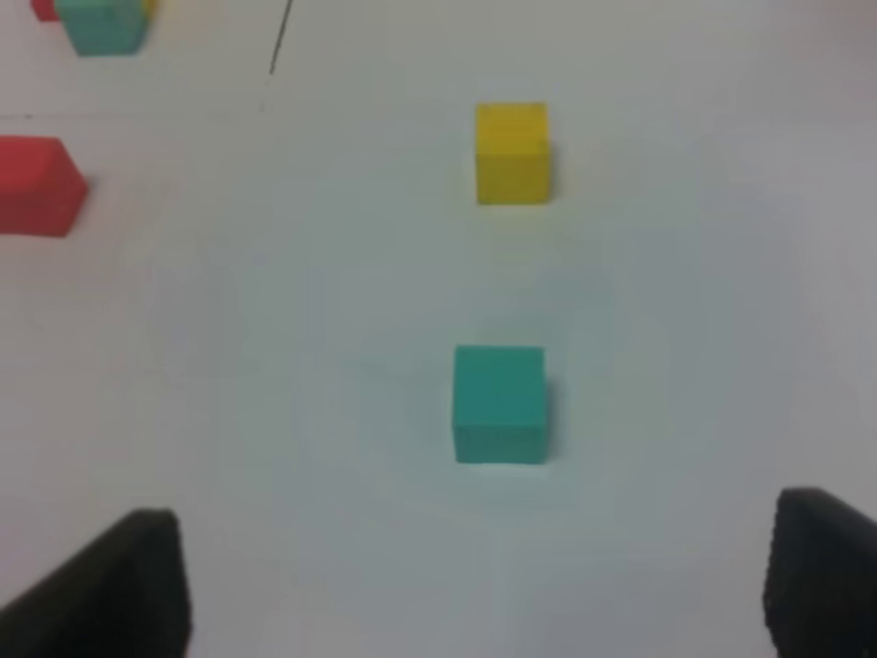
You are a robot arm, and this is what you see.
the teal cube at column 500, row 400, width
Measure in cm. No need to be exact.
4
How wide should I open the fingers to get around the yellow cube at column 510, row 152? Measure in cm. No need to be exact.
4
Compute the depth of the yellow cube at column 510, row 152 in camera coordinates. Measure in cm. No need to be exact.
45
